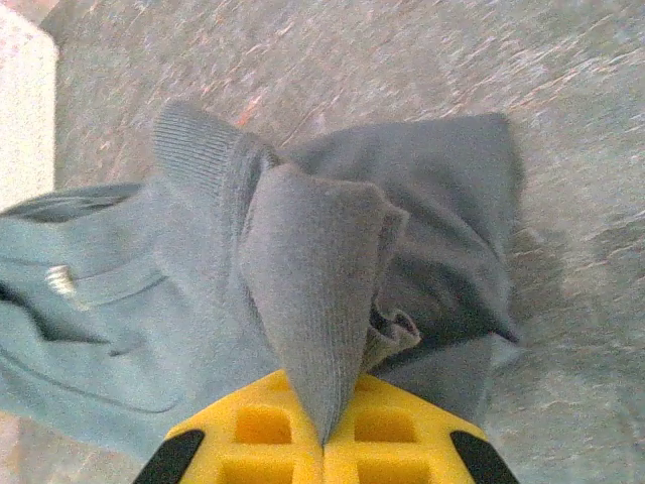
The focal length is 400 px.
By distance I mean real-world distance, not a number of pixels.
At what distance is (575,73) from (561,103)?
0.012 meters

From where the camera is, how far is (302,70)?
0.809 feet

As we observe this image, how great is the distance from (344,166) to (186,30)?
21.4 centimetres

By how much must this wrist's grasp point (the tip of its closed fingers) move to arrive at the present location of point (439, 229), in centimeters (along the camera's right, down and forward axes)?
(5.1, -3.9, 8.4)

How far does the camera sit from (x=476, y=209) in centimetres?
17.4

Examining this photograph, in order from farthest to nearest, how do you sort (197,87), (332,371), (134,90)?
(134,90) > (197,87) > (332,371)

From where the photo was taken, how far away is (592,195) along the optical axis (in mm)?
154

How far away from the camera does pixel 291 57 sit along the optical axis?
25.2 centimetres

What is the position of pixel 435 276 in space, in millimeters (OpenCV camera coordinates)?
(48, 17, 173)

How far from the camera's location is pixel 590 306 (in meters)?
0.153

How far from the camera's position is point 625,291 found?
147 mm

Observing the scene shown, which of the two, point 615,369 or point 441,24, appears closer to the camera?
point 615,369

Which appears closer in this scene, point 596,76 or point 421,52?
point 596,76

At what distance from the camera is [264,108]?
266mm

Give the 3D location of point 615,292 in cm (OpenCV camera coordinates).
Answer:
(11.0, 2.1, 14.9)

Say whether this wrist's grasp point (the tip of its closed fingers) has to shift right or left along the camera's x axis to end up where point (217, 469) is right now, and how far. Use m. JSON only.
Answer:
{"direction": "left", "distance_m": 0.016}

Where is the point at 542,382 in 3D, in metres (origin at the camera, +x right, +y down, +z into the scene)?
(0.090, 0.060, 0.163)

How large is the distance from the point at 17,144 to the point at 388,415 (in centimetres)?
67.7

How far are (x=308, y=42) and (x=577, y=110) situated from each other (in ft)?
0.520

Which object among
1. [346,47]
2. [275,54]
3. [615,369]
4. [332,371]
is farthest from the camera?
[275,54]

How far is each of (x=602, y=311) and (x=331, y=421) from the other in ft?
0.446

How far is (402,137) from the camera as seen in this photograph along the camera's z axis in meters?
0.199

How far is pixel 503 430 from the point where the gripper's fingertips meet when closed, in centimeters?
12.0

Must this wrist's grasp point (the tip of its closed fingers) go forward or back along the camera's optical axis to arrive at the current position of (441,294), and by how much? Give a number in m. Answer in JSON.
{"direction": "forward", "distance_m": 0.079}

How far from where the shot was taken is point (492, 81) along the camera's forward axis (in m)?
0.178

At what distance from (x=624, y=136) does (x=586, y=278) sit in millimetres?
56

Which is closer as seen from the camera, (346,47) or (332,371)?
(332,371)
